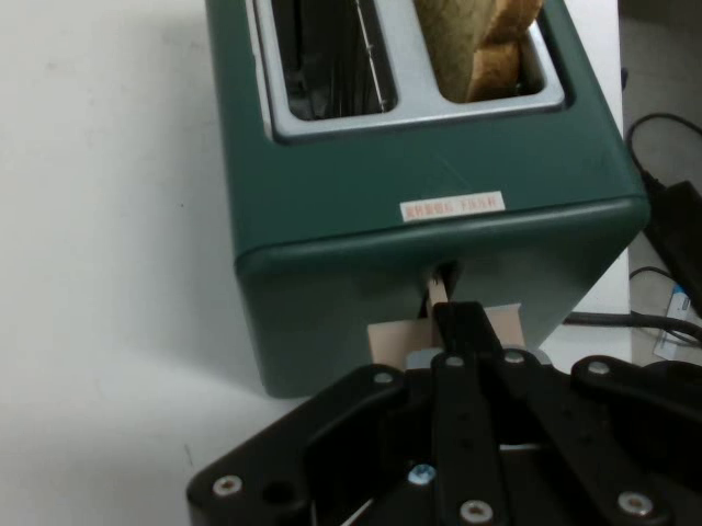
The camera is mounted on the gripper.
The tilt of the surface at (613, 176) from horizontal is 2 degrees.
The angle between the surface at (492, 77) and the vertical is 9 degrees.
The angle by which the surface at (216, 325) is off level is 0 degrees.
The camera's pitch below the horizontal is 64 degrees.
